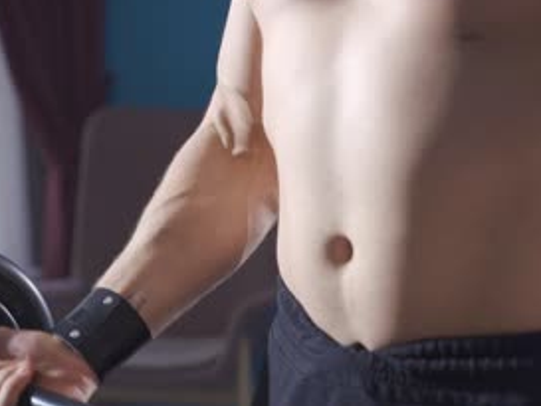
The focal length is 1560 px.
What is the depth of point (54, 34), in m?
3.715
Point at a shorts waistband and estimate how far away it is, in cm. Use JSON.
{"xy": [452, 357], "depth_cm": 135.1}
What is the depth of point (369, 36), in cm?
139.3
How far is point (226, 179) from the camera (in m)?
1.607
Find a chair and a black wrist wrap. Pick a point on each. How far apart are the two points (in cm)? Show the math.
Chair: pixel (109, 226), depth ≈ 353.1 cm
Black wrist wrap: pixel (104, 329), depth ≈ 152.1 cm
Difference in the image plane ≈ 10.8 cm
Depth difference = 353.1 − 152.1 = 201.0 cm
Total distance = √(difference in the image plane² + depth difference²) = √(10.8² + 201.0²) = 201.3 cm
